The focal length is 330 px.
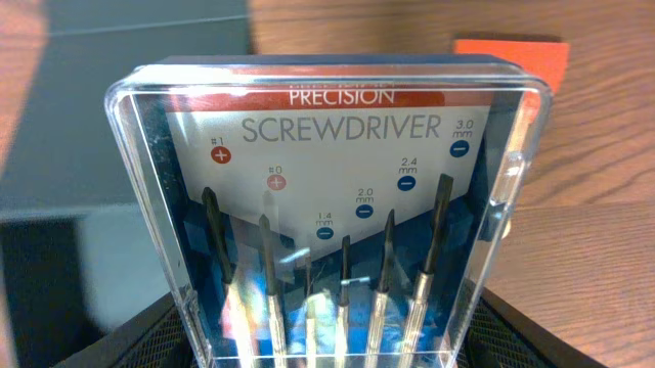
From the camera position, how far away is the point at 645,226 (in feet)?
1.015

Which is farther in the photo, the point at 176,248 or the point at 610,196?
the point at 610,196

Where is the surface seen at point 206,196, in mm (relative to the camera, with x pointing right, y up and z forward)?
(-23, -3, 64)

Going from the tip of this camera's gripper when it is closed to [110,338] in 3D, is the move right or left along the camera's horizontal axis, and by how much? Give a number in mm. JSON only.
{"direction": "left", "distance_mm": 40}

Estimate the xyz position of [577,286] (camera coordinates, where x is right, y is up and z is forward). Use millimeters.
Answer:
(245, -101, 318)

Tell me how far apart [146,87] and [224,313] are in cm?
5.2

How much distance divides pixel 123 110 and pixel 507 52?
12.72 inches

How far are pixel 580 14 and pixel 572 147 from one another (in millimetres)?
118

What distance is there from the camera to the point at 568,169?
12.11 inches

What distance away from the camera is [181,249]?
0.068 meters

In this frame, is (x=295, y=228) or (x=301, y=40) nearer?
(x=295, y=228)

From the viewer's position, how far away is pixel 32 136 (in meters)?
0.330

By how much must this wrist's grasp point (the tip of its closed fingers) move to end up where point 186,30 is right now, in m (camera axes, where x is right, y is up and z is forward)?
(-0.129, 0.178, 0.215)

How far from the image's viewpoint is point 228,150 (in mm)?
60

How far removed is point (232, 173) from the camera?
6.2 cm

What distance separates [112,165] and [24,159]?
93 mm

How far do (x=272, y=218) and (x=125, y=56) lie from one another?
332 millimetres

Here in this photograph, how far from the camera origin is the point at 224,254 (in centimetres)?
7.0

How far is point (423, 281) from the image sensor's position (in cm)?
7.3

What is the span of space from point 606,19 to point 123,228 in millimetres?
494

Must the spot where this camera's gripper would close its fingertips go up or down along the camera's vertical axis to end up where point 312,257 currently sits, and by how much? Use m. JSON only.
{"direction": "up", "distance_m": 0.019}

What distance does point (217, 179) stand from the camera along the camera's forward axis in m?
0.063

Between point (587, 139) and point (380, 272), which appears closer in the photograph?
point (380, 272)

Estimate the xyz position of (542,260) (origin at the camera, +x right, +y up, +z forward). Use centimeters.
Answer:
(21.0, -7.5, 31.7)

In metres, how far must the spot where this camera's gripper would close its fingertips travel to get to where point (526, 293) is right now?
0.310
